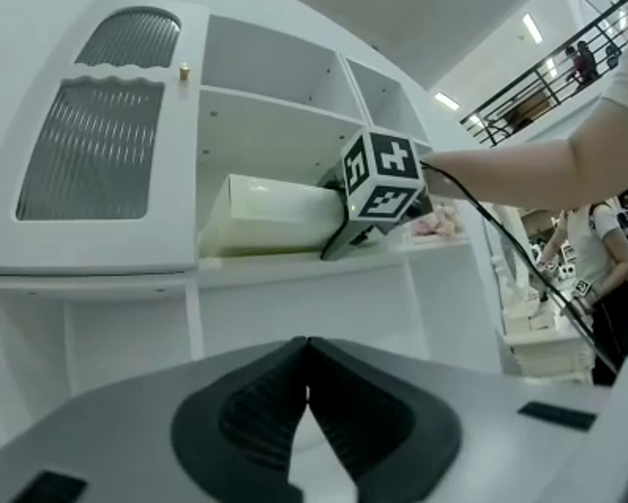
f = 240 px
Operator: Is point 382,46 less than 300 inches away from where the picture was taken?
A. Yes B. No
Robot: A
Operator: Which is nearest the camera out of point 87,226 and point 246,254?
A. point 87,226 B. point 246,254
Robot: A
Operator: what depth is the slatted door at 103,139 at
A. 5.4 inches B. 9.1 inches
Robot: B
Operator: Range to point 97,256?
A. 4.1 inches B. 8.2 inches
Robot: B
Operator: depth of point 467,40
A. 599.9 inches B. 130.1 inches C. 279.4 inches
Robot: B
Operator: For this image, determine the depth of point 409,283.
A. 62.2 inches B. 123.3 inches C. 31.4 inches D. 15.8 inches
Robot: C
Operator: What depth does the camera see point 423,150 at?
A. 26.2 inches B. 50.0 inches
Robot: A
